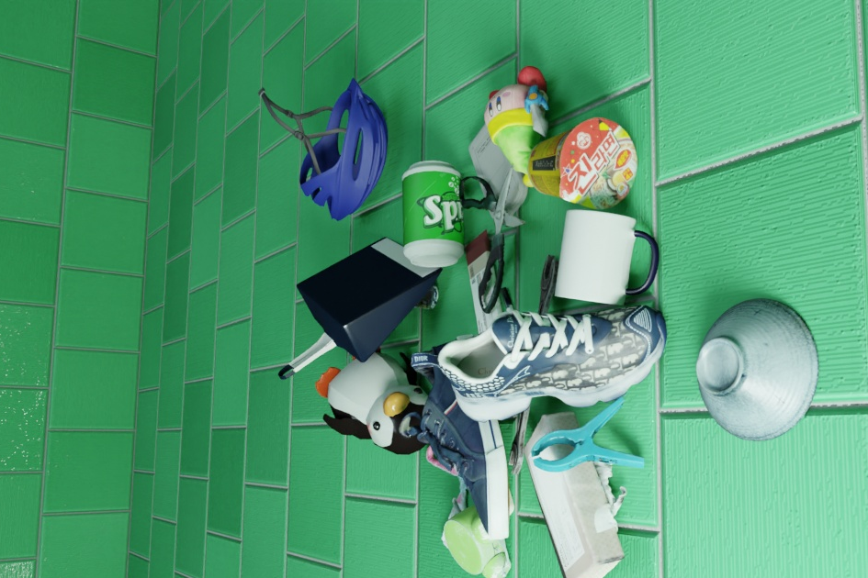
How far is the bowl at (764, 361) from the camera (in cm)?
78.8
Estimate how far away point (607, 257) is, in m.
0.90
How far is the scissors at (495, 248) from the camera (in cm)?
114.6
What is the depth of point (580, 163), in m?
0.93
